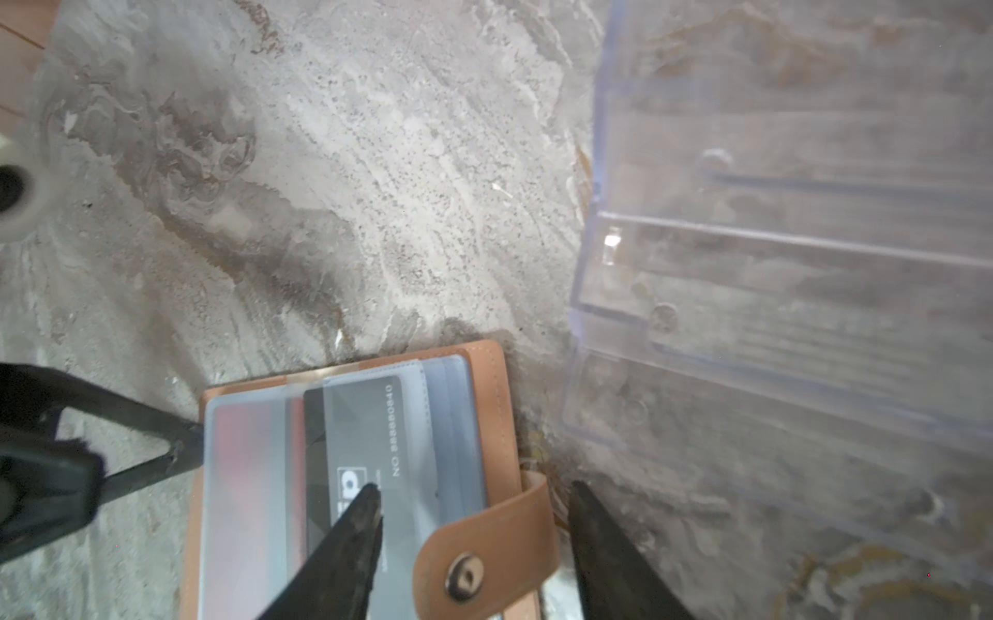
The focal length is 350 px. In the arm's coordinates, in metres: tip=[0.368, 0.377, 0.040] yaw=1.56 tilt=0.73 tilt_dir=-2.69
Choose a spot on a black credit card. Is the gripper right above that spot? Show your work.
Black credit card: at (354, 428)
Where the gripper would land: (478, 503)
Gap right in the picture ≈ -0.055 m
Gap up in the picture ≈ 0.013 m
Picture right, in the arm's axes = (cos(yaw), sin(yaw)) = (cos(1.56), sin(1.56)) = (0.011, 1.000)
Picture up, in the arm's axes = (-sin(yaw), cos(yaw)) = (-1.000, 0.011)
Move = gap right · picture right + gap up · picture up = -0.055 · (0.011, 1.000) + 0.013 · (-1.000, 0.011) = (-0.014, -0.055) m
New position = tip + move = (0.368, 0.377) + (-0.014, -0.055) = (0.354, 0.322) m
Length of the move = √((-0.014)² + (-0.055)²) = 0.057 m
Lined up (within 0.02 m)? 0.057 ≥ 0.02, so no
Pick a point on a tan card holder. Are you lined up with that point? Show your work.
Tan card holder: at (492, 409)
Where the gripper would land: (478, 503)
Gap right in the picture ≈ -0.003 m
Gap up in the picture ≈ 0.022 m
Picture right, in the arm's axes = (cos(yaw), sin(yaw)) = (cos(1.56), sin(1.56)) = (0.011, 1.000)
Picture up, in the arm's axes = (-sin(yaw), cos(yaw)) = (-1.000, 0.011)
Move = gap right · picture right + gap up · picture up = -0.003 · (0.011, 1.000) + 0.022 · (-1.000, 0.011) = (-0.022, -0.003) m
New position = tip + move = (0.368, 0.377) + (-0.022, -0.003) = (0.346, 0.374) m
Length of the move = √((-0.022)² + (-0.003)²) = 0.022 m
Lined up (within 0.02 m)? 0.022 ≥ 0.02, so no
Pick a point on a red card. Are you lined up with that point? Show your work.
Red card: at (246, 472)
Where the gripper would land: (478, 503)
Gap right in the picture ≈ -0.113 m
Gap up in the picture ≈ -0.007 m, ignoring height (the point only appears above the landing spot because of the viewpoint)
Picture right, in the arm's axes = (cos(yaw), sin(yaw)) = (cos(1.56), sin(1.56)) = (0.011, 1.000)
Picture up, in the arm's axes = (-sin(yaw), cos(yaw)) = (-1.000, 0.011)
Move = gap right · picture right + gap up · picture up = -0.113 · (0.011, 1.000) + (-0.007) · (-1.000, 0.011) = (0.006, -0.113) m
New position = tip + move = (0.368, 0.377) + (0.006, -0.113) = (0.374, 0.264) m
Length of the move = √(0.006² + (-0.113)²) = 0.113 m
Lined up (within 0.02 m)? 0.113 ≥ 0.02, so no
